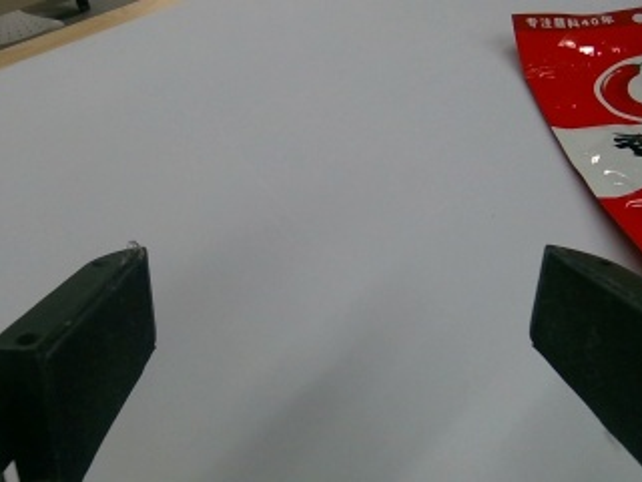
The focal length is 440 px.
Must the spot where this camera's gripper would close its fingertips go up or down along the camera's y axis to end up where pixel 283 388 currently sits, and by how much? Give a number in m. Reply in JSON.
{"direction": "down", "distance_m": 0.047}

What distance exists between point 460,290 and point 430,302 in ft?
0.047

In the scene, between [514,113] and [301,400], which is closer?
[301,400]

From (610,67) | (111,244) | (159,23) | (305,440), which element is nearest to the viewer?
(305,440)

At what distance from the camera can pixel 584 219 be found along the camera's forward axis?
0.671ft

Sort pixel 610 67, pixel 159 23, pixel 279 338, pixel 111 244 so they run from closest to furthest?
pixel 279 338
pixel 111 244
pixel 610 67
pixel 159 23

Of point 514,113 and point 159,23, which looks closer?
point 514,113

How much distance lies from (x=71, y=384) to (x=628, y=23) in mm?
362

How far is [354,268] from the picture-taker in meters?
0.192

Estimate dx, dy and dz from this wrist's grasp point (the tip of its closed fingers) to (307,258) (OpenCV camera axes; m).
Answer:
(-0.009, 0.000, 0.082)

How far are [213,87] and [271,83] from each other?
0.039 meters

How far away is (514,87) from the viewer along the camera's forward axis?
0.899 ft

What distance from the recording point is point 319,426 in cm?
15.1

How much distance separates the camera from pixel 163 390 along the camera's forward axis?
0.524 feet

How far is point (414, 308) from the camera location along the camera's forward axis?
0.587 ft

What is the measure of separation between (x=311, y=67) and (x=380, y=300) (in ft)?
0.619

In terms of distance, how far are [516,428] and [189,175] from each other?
18.9 cm

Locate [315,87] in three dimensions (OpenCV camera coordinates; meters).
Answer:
(-0.004, -0.100, 0.283)

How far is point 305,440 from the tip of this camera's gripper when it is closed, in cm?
7.0

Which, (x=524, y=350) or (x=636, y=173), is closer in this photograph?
(x=524, y=350)

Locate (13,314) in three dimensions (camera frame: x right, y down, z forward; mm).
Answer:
(-135, 32, 182)

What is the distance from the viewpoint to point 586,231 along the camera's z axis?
20.1 cm

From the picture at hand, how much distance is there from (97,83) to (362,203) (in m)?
0.217

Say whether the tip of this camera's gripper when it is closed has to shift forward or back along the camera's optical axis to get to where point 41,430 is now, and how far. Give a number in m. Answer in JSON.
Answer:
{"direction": "back", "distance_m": 0.055}

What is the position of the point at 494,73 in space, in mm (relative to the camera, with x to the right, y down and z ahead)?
(111, -107, 285)

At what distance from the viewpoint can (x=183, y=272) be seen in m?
0.194

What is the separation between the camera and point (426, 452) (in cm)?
14.4
